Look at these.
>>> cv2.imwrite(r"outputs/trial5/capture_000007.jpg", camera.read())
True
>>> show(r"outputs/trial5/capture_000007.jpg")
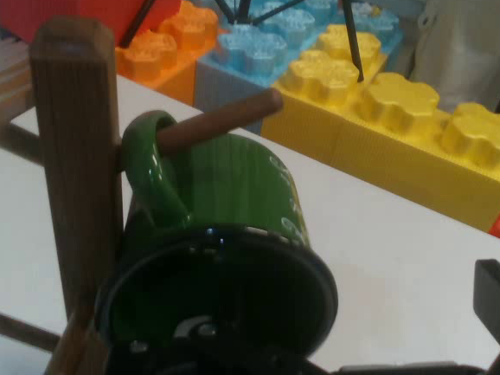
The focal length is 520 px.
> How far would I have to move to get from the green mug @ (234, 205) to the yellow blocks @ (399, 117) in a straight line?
approx. 75.9 cm
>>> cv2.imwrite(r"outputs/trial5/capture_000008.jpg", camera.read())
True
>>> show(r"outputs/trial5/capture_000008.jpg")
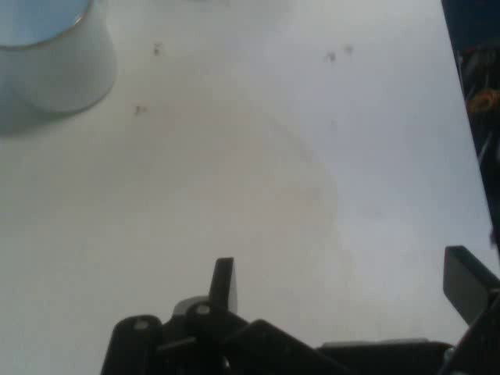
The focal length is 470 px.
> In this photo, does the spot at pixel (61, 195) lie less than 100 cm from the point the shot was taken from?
yes
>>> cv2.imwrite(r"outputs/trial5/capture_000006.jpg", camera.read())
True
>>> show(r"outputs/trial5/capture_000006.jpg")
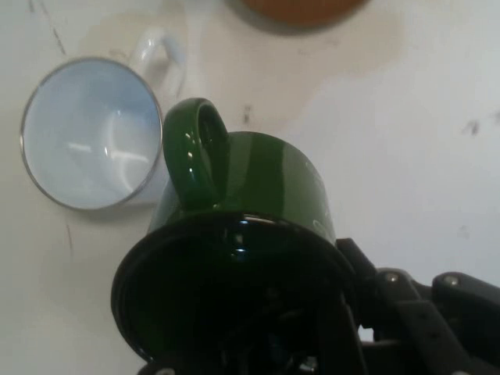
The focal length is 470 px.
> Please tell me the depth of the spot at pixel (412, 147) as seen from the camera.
approx. 35.7 cm
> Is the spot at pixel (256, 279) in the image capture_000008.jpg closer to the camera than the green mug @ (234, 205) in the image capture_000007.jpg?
no
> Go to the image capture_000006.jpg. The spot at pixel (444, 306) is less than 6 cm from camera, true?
no
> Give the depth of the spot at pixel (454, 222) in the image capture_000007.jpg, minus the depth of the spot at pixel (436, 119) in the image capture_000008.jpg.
15.2 cm
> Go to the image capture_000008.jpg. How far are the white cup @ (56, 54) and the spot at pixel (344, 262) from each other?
approx. 28.5 cm
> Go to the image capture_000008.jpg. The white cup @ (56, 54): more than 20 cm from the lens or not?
yes
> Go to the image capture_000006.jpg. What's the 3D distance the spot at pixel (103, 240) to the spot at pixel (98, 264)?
approx. 2.2 cm
